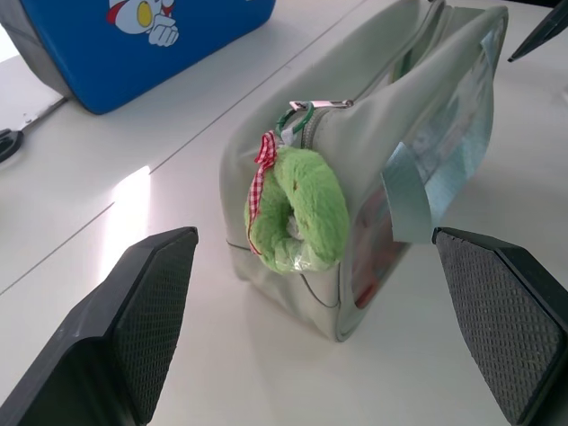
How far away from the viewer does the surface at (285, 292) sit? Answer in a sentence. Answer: The z-distance from the camera to the surface at (285, 292) is 23.2cm.
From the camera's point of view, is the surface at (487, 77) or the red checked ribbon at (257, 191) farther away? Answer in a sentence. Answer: Between the surface at (487, 77) and the red checked ribbon at (257, 191), the one that lies farther from the camera is the surface at (487, 77).
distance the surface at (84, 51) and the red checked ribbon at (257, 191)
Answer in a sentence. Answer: The actual distance between the surface at (84, 51) and the red checked ribbon at (257, 191) is close to 34.5cm.
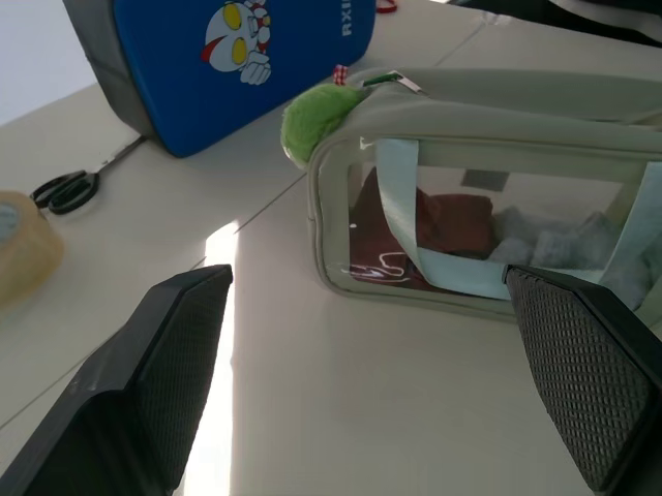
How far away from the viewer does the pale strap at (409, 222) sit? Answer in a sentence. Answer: The z-distance from the camera to the pale strap at (409, 222) is 25.3cm.
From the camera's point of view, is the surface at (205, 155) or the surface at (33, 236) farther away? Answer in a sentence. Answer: Between the surface at (205, 155) and the surface at (33, 236), the one that lies farther from the camera is the surface at (205, 155).
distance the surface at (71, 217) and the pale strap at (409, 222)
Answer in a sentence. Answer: The actual distance between the surface at (71, 217) and the pale strap at (409, 222) is close to 34.0cm.
